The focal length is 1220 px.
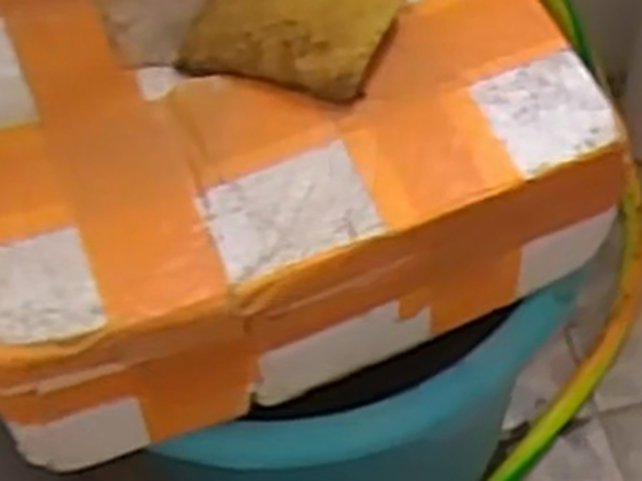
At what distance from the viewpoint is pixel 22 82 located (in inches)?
22.19

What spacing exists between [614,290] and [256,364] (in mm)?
450

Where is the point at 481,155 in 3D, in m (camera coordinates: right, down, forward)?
(0.071, -0.037, 0.531)

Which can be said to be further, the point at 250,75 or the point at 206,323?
the point at 250,75

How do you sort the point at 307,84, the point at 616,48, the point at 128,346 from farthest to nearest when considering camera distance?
the point at 616,48 → the point at 307,84 → the point at 128,346

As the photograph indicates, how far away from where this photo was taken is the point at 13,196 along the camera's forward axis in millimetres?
523

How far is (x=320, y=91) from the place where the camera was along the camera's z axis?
55.2cm

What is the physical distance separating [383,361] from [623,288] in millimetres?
381

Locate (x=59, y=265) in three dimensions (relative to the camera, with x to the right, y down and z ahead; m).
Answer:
(-0.106, 0.010, 0.506)

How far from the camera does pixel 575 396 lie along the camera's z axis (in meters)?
0.891

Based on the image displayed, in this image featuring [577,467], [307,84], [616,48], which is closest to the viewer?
[307,84]

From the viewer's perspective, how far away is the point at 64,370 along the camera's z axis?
19.39 inches

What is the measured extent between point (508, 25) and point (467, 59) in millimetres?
27

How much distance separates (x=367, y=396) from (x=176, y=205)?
0.465 ft

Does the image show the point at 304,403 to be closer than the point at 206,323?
No

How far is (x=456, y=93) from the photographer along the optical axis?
1.823 ft

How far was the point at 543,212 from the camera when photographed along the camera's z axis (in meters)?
0.543

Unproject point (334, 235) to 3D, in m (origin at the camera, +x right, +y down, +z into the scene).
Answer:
(0.006, -0.002, 0.510)

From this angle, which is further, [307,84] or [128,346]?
[307,84]

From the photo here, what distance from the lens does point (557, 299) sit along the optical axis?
2.006 feet

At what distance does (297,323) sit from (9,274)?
119 millimetres

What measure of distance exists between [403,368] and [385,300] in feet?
0.218

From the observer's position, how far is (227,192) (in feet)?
1.744
